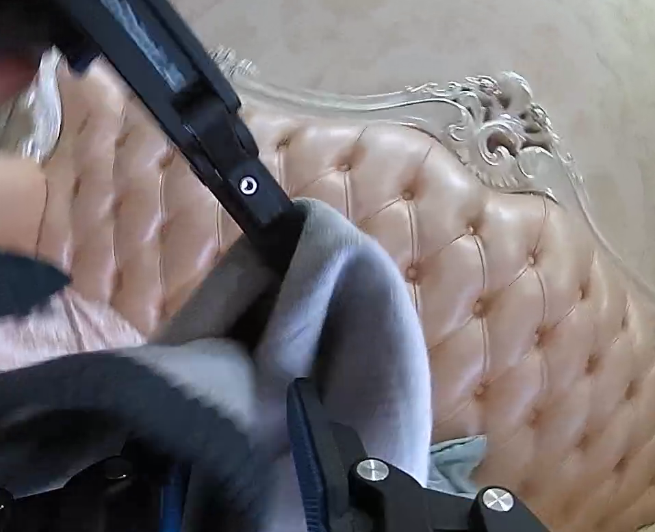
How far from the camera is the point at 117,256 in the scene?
794mm

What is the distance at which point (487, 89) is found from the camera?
86.9cm

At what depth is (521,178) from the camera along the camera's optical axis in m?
0.842

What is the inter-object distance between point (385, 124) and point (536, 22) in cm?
55.1

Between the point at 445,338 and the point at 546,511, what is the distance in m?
0.432

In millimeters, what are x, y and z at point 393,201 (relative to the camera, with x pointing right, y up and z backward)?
(122, 117, -761)

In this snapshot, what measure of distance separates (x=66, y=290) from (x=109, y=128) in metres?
0.395

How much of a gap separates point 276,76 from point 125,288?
651mm

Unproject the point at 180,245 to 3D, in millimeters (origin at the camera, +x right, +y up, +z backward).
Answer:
(-283, 41, -779)

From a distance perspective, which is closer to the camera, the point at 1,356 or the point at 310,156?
the point at 1,356

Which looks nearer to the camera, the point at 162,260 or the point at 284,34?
the point at 162,260

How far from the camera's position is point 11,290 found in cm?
52.0

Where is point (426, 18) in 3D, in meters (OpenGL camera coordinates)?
(0.284, 0.621, -0.924)

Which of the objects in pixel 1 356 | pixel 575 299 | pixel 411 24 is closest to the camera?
pixel 1 356

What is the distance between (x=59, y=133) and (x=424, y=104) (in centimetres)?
87.2

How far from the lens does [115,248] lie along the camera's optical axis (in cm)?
79.5

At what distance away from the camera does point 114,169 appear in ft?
2.659

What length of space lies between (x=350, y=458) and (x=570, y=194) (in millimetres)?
954

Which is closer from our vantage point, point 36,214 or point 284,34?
point 36,214

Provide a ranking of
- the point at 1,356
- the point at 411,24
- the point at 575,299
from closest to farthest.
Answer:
1. the point at 1,356
2. the point at 575,299
3. the point at 411,24

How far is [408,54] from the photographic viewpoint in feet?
3.076

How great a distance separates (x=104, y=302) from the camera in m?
0.795

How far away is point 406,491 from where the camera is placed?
0.230 feet
